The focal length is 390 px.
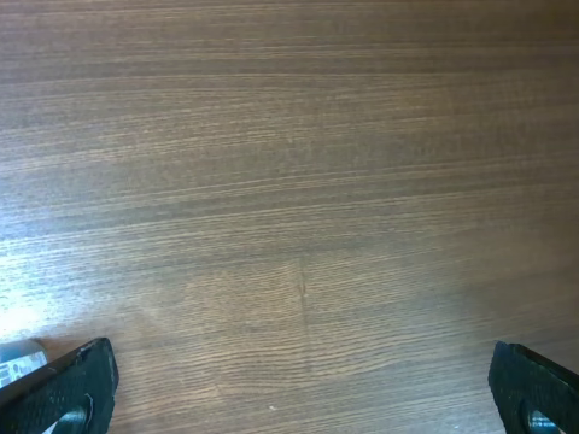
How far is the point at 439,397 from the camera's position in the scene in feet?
1.05

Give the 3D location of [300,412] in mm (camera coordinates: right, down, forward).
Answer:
(10, 156, 311)

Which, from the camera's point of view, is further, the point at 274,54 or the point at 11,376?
the point at 274,54

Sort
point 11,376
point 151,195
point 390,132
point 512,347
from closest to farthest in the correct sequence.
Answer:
point 512,347 < point 11,376 < point 151,195 < point 390,132

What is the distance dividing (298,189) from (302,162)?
0.084ft

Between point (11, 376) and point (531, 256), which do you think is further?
point (531, 256)

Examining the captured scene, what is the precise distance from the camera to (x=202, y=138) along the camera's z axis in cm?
34.5

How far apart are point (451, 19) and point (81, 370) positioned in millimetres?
433

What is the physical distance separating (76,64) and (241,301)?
0.25 metres

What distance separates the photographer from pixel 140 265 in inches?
12.73

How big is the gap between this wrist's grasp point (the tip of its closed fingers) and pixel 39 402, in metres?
0.06

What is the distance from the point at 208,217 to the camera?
1.095ft

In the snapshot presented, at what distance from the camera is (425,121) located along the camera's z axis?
36.2 centimetres

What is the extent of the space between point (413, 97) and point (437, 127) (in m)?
0.04

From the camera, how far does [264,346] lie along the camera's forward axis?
31.8 cm

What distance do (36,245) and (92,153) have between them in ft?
0.28

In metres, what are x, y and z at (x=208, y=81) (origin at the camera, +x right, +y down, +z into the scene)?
(-0.072, -0.122, 0.355)

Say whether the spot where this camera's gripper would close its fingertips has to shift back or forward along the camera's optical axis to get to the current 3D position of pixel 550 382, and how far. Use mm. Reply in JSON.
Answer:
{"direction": "back", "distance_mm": 24}

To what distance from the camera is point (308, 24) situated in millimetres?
372

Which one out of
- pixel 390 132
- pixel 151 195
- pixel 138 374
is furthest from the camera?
pixel 390 132

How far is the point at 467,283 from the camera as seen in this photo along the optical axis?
337mm

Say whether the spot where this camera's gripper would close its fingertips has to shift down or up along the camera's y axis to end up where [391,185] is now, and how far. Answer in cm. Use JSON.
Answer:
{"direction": "up", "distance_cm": 6.3}

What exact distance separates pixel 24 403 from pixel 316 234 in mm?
278

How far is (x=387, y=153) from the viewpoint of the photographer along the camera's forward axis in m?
0.35

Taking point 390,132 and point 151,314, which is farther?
point 390,132

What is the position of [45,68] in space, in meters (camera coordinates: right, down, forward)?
(-0.210, -0.128, 0.347)

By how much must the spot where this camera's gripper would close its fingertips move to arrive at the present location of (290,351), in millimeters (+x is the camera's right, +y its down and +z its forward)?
(-5, 75, 224)
